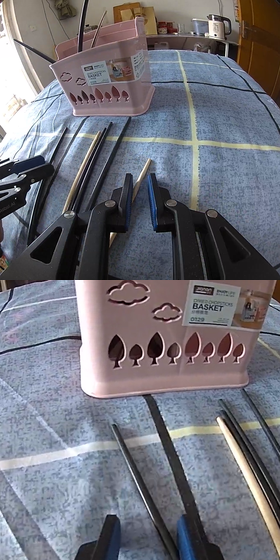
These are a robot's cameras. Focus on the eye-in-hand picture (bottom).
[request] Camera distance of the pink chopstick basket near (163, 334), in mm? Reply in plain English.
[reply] From where the picture was taken, the pink chopstick basket near (163, 334) is about 168 mm away.
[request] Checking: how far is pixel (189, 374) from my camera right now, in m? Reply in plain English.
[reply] Pixel (189, 374) is at a depth of 0.197 m.
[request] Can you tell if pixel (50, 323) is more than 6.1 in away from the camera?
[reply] Yep.
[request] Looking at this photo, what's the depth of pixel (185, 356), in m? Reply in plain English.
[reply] Along the camera's viewing axis, pixel (185, 356) is 0.185 m out.
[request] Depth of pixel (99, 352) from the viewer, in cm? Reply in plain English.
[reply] From the viewpoint of this photo, pixel (99, 352) is 17.1 cm away.
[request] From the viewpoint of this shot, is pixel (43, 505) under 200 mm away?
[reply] Yep.
